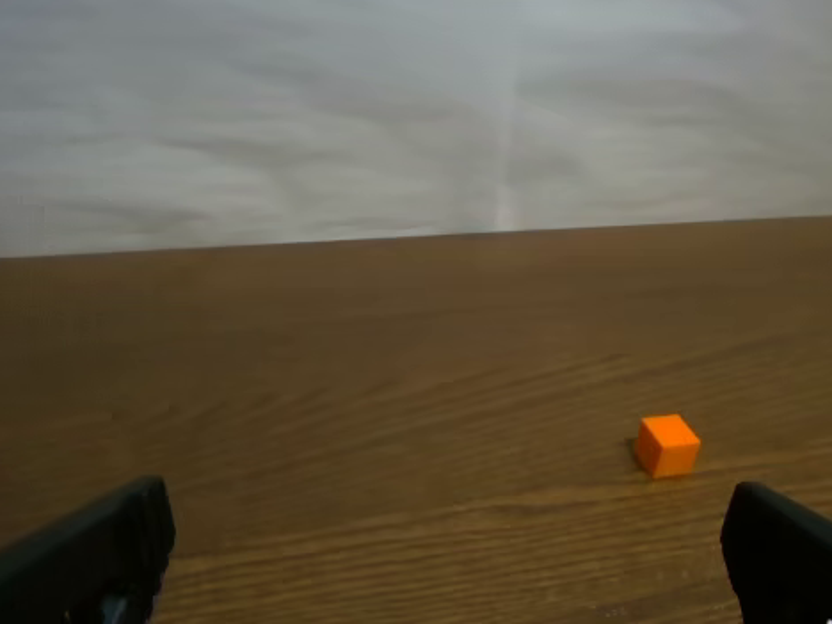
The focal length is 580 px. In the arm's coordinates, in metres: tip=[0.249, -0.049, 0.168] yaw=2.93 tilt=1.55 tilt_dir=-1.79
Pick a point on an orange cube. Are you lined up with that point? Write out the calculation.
Orange cube: at (667, 445)
Spot straight below the gripper: below the image
Gap right in the image ≈ 0.131 m
Gap up in the image ≈ 0.201 m
Image right, in the arm's axes = (cos(yaw), sin(yaw)) = (cos(2.93), sin(2.93)) = (-0.978, 0.210)
Image up, in the arm's axes = (-sin(yaw), cos(yaw)) = (-0.210, -0.978)
Move = gap right · image right + gap up · image up = 0.131 · (-0.978, 0.210) + 0.201 · (-0.210, -0.978) = (-0.170, -0.169) m
Goal = tip + move = (0.249, -0.049) + (-0.170, -0.169) = (0.079, -0.218) m
Length of the move = √((-0.170)² + (-0.169)²) = 0.240 m
Lined up (within 0.02 m)? 0.240 ≥ 0.02, so no
